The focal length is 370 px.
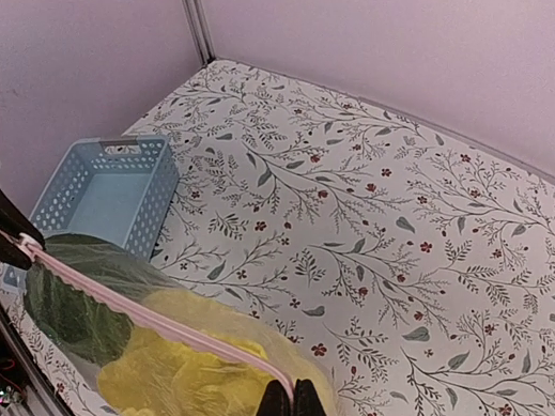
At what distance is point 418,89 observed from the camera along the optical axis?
592mm

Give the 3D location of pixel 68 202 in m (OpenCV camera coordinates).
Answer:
(-0.370, -0.009, 0.575)

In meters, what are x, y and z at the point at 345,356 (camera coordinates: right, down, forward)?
(0.080, 0.175, 0.400)

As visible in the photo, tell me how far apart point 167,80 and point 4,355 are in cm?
67.9

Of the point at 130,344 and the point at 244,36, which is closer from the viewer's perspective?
the point at 130,344

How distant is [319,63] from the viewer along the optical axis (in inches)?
27.13

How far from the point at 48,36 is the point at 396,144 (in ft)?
2.143

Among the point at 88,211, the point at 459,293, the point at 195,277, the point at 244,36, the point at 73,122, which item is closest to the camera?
the point at 459,293

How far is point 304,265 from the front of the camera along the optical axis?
0.479m

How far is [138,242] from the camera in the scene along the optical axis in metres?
0.472

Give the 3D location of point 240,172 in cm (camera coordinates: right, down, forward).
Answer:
(-6.1, -5.8, 59.2)

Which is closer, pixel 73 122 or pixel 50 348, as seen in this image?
pixel 50 348

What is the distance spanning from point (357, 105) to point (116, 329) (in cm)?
60.1

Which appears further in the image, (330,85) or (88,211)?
(330,85)

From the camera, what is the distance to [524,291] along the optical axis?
1.329 ft

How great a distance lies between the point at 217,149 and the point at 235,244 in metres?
0.202

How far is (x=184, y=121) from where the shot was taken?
0.696m

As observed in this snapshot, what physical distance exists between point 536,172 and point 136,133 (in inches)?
29.93

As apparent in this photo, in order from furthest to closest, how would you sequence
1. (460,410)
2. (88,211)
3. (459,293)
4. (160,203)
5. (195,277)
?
(88,211), (160,203), (195,277), (459,293), (460,410)

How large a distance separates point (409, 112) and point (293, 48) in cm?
26.7

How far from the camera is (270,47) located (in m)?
0.733

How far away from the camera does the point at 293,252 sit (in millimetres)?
492

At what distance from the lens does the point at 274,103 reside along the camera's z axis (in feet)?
2.267
